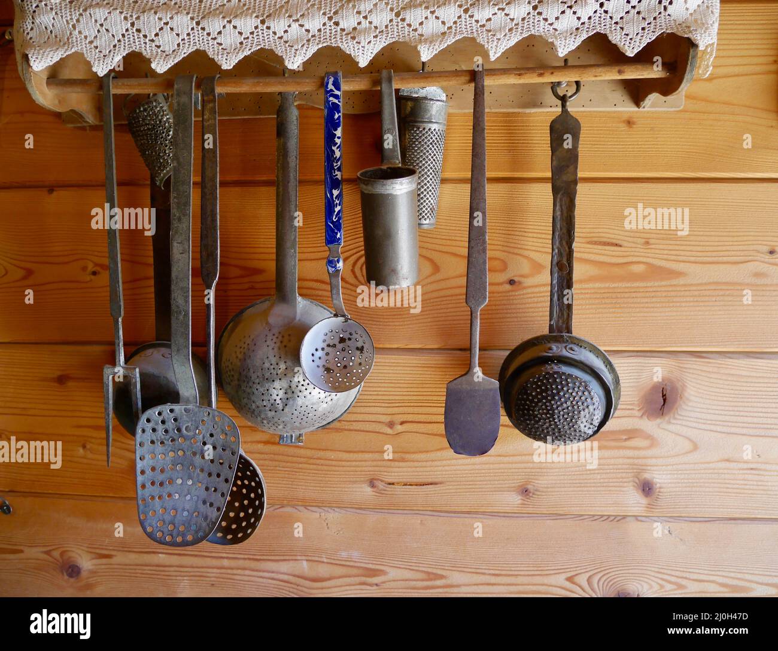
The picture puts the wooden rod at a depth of 0.753 m.
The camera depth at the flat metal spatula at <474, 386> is 0.793 m.
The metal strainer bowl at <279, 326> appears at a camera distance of 0.811 m.
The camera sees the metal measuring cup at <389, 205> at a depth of 0.729 m.
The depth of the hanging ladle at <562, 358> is 0.794 m.
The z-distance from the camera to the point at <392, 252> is 0.747 m.
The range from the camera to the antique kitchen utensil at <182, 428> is 0.782 m.
